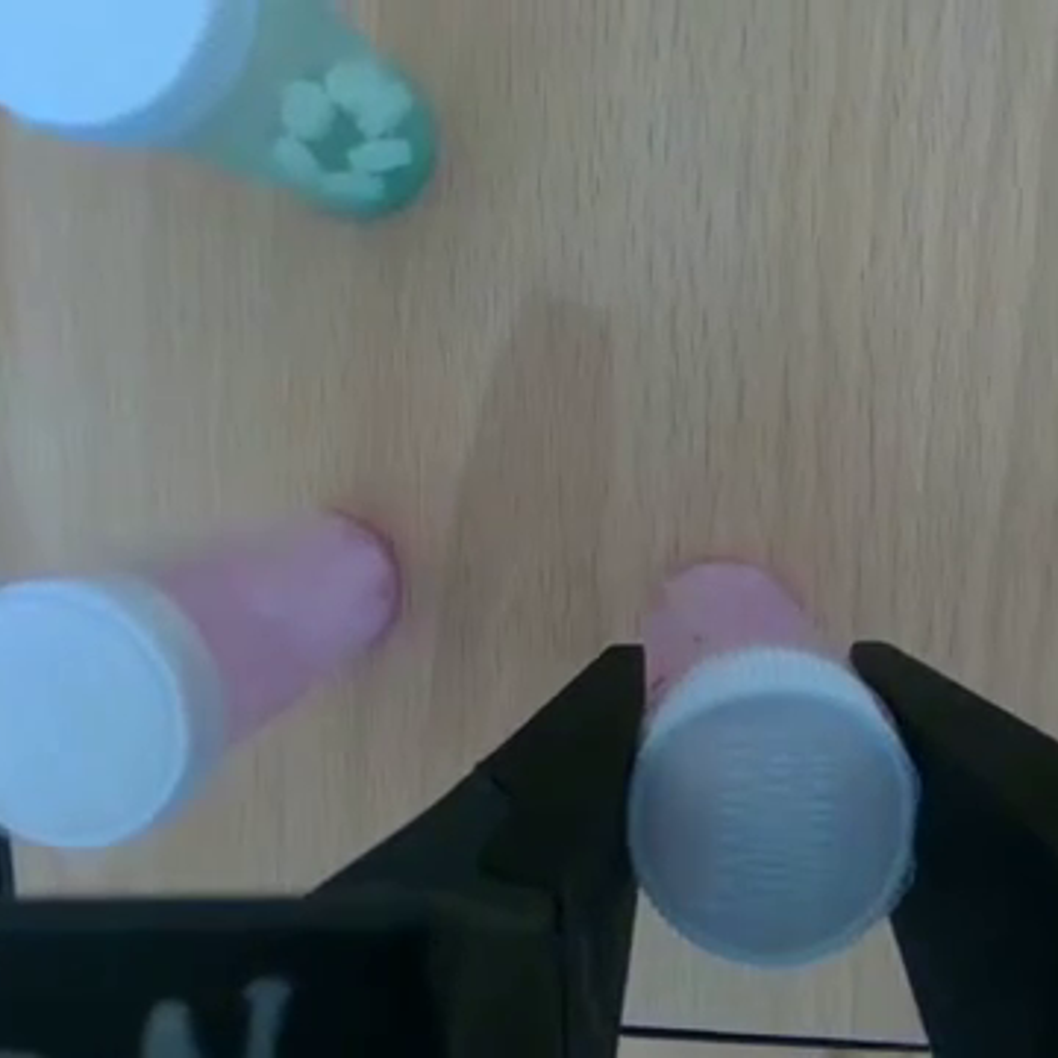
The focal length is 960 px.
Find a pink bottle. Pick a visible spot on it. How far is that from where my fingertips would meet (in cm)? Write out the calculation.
Where the fingertips would meet: pixel (759, 691), depth: about 10.9 cm
Pink bottle: pixel (750, 774), depth: about 7.9 cm
Forward = object depth - fingertip depth = 7.9 - 10.9 = -3.0 cm
Right of the fingertips: about -0.4 cm
Down from the fingertips: about 0.2 cm
Straight-line distance = sqrt(forward^2 + right^2 + down^2) = sqrt((-3.0)^2 + (-0.4)^2 + 0.2^2) = 3.0 cm
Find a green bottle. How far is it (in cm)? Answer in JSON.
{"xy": [216, 72], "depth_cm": 8.1}
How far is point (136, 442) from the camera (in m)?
0.149
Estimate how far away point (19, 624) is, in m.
0.087
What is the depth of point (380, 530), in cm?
14.8
